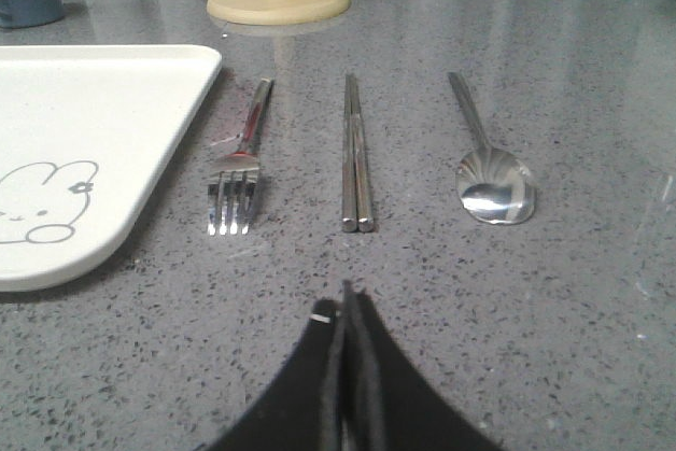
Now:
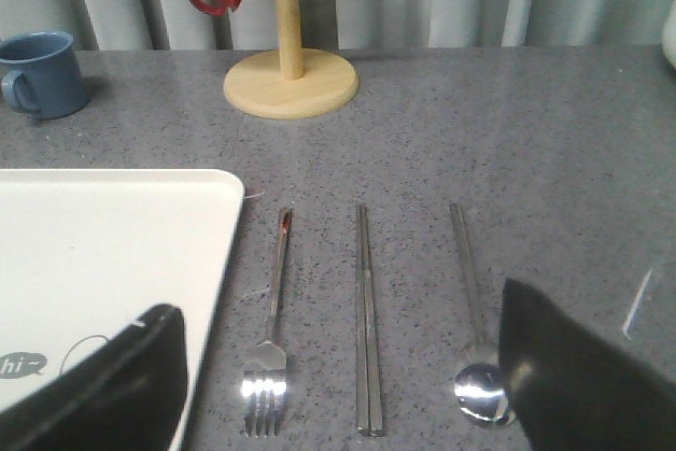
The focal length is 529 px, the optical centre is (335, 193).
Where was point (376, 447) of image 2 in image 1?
[365, 240]
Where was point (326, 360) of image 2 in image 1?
[308, 179]
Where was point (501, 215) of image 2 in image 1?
[504, 80]
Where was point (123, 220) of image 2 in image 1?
[86, 86]
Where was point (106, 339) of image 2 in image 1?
[53, 165]
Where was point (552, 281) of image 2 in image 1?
[565, 121]
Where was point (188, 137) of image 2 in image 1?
[166, 37]
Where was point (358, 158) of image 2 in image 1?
[348, 48]
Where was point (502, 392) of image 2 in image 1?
[514, 198]
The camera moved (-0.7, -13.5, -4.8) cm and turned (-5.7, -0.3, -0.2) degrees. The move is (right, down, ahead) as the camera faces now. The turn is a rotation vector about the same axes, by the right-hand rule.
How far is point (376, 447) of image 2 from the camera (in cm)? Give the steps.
Match in image 1: (365, 240)
Lens distortion: small
Without the rotation = (365, 240) rotated by (5.7, 0.3, 0.2) degrees = (368, 187)
Shift in y = 187 - 447 = -260 px
Pixels from centre = 187 - 193 = -6 px
Depth = (focal length · move down - pixels from centre · move ahead) / shift = (529 · (-13.5) - (-6) · (-4.8)) / (-260) = (-7141.5 - 28.8) / (-260) = -7170.3 / (-260) = 27.6 cm
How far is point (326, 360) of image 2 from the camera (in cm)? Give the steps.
Match in image 1: (308, 179)
Lens distortion: small
Without the rotation = (308, 179) rotated by (5.7, 0.3, 0.2) degrees = (311, 126)
Shift in y = 126 - 360 = -234 px
Pixels from centre = 126 - 193 = -67 px
Depth = (focal length · move down - pixels from centre · move ahead) / shift = (529 · (-13.5) - (-67) · (-4.8)) / (-234) = (-7141.5 - 321.6) / (-234) = -7463.1 / (-234) = 31.9 cm
